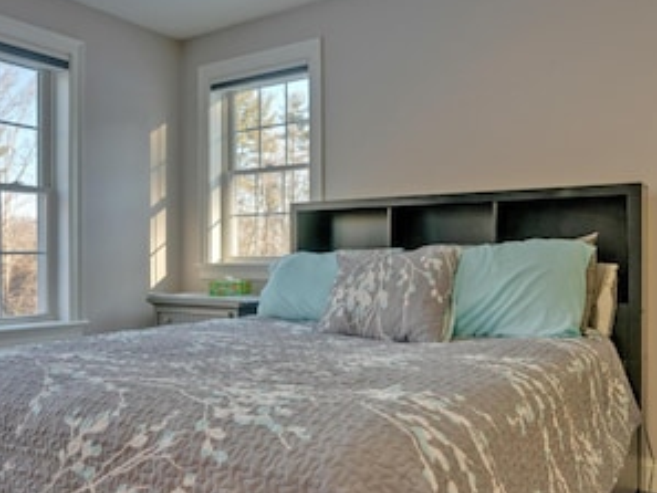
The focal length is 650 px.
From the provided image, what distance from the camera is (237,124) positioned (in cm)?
415

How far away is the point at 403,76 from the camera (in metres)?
3.50

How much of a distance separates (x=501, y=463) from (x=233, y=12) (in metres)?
3.21

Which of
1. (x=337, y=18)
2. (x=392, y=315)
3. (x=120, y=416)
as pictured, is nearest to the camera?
(x=120, y=416)

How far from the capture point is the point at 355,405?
47.1 inches

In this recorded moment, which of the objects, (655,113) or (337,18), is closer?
(655,113)

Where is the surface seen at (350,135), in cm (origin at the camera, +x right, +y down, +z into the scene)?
(9, -59, 363)

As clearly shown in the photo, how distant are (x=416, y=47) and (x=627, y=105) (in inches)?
39.3

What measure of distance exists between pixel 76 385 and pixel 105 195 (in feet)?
8.33

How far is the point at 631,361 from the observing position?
2.79 metres

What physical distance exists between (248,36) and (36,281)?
1.93m

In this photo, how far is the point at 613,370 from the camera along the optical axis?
2.44 metres

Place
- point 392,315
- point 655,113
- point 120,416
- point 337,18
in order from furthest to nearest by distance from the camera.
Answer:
point 337,18 > point 655,113 > point 392,315 > point 120,416

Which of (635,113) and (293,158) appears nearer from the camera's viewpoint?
(635,113)

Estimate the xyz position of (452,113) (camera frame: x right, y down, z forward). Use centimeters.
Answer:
(57, -64, 338)

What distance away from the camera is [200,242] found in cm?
417

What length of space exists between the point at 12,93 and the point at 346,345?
7.76 feet

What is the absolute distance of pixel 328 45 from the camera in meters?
3.70

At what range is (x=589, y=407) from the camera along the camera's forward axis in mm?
2014

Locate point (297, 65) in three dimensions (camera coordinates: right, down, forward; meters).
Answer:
(-0.20, -1.03, 3.80)

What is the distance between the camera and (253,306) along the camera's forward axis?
3421 mm

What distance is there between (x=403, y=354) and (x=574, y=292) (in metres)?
0.83

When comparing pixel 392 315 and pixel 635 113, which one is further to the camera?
pixel 635 113
